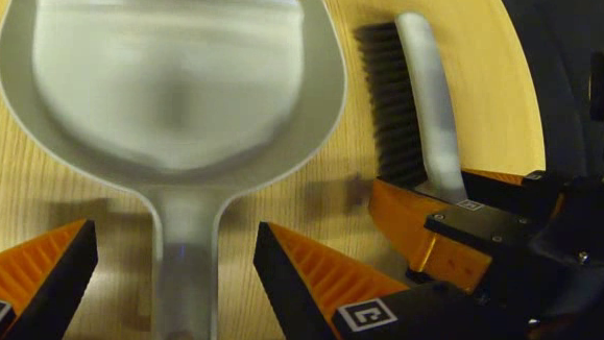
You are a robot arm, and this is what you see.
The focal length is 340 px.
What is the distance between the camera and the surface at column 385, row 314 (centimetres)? It's 9.2 centimetres away.
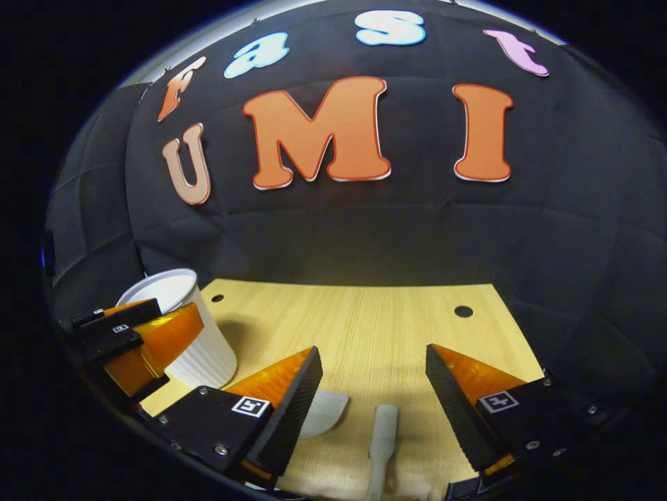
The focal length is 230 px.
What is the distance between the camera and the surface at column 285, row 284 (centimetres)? It's 57.6 centimetres away.
